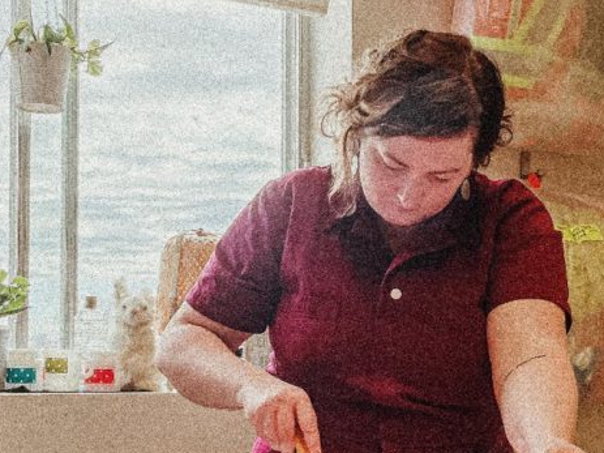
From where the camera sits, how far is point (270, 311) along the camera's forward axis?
1.52 meters

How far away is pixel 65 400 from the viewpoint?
2162 millimetres

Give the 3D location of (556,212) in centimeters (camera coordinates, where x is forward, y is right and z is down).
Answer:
(261, 68, -4)

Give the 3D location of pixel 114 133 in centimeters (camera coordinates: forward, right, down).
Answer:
(270, -51, -25)

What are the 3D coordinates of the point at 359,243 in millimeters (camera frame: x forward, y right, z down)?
(1442, 85, 25)

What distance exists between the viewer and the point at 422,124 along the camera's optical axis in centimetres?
132

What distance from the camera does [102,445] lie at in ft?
7.18

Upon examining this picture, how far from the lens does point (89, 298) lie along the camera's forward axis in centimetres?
242

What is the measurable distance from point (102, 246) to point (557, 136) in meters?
1.26

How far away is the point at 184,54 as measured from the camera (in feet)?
9.24

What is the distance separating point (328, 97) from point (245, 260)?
28 cm

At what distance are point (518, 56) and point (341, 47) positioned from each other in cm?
49

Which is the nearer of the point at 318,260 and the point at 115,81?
the point at 318,260

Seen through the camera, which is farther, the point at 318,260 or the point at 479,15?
the point at 479,15

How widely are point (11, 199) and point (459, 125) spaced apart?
159 cm

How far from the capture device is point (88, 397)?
2.19 m

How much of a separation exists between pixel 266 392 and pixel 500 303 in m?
0.40

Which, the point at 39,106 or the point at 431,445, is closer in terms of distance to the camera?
the point at 431,445

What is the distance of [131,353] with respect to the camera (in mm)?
2310

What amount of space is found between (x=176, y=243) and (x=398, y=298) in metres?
1.09

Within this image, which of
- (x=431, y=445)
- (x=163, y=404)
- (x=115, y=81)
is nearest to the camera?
(x=431, y=445)

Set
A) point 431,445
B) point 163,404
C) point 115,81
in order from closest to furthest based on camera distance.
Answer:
point 431,445, point 163,404, point 115,81

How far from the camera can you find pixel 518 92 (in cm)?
255
